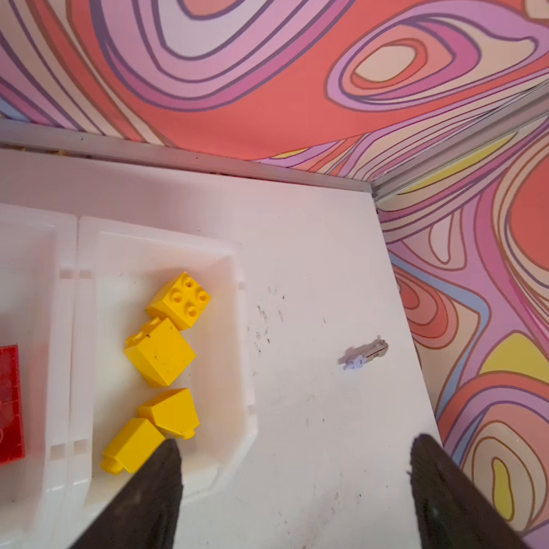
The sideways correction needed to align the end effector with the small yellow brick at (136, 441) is 0.107m left.
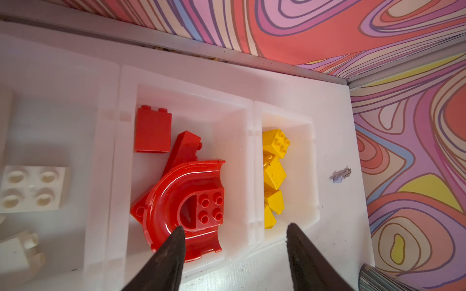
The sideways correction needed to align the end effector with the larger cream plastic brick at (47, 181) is 0.147m left.
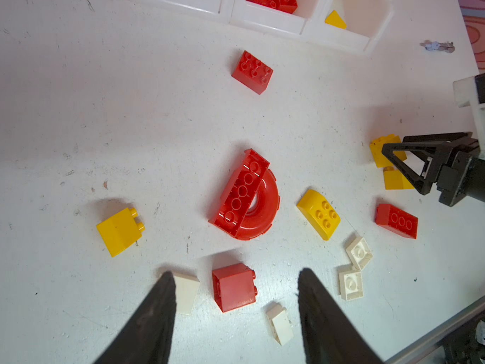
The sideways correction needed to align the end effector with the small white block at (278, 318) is 0.053m right.
